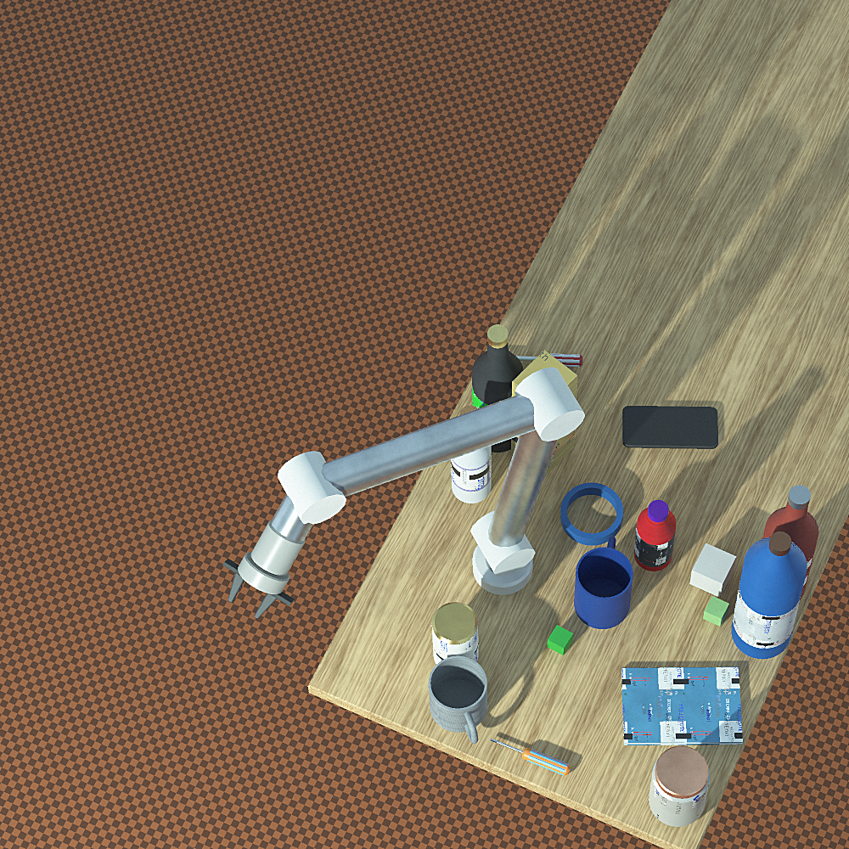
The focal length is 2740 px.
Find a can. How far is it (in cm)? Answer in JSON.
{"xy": [455, 632], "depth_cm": 390.4}
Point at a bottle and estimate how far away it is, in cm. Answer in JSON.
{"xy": [655, 536], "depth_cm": 397.6}
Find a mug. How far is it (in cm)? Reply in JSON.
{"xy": [458, 695], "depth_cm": 398.6}
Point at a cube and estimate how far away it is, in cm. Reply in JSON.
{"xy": [716, 610], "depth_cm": 401.3}
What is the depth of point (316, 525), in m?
5.135
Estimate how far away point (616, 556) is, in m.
3.985
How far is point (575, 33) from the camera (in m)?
5.642
